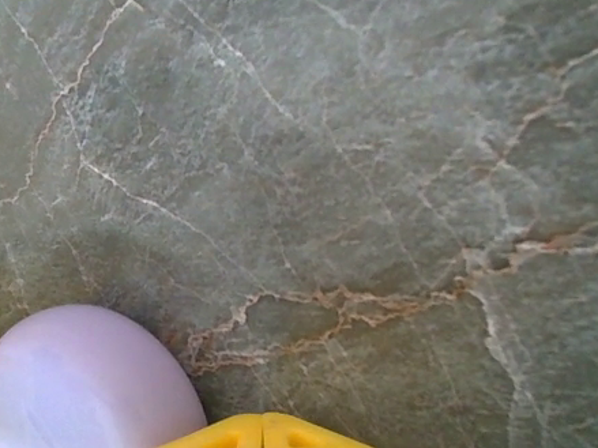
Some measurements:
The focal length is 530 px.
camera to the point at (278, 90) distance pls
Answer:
7.8 cm from the camera.
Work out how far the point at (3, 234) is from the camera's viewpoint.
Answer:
The depth is 11.2 cm.
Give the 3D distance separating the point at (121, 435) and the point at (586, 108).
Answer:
roughly 7.9 cm
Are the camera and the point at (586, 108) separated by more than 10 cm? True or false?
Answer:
False
